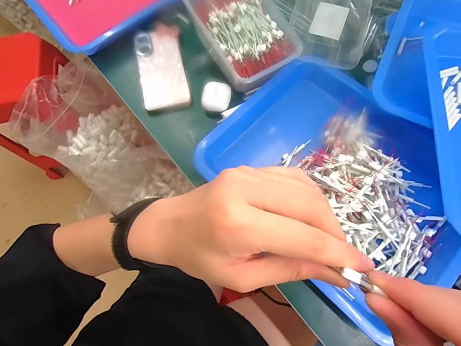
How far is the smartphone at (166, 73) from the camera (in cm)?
40.4
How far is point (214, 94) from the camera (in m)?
0.356
